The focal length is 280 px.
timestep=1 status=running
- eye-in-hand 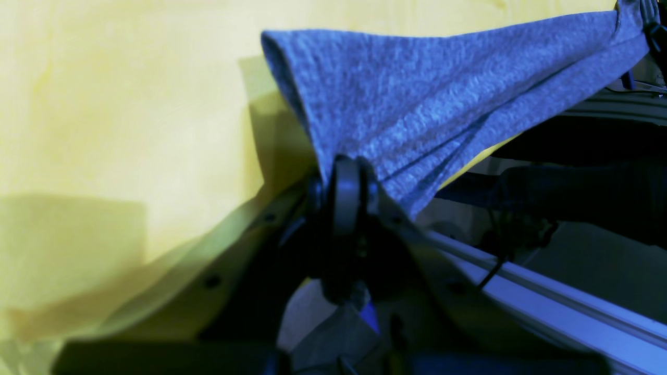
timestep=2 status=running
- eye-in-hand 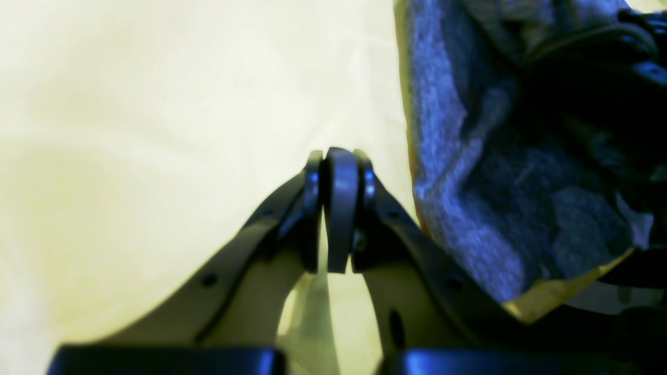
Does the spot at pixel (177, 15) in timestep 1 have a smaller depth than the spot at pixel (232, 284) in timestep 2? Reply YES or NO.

NO

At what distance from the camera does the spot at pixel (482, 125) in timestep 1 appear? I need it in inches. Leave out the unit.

7.5

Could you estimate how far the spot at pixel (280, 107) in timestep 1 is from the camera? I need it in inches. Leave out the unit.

4.5

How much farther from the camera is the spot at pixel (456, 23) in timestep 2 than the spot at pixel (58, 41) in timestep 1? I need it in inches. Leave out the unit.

3.6

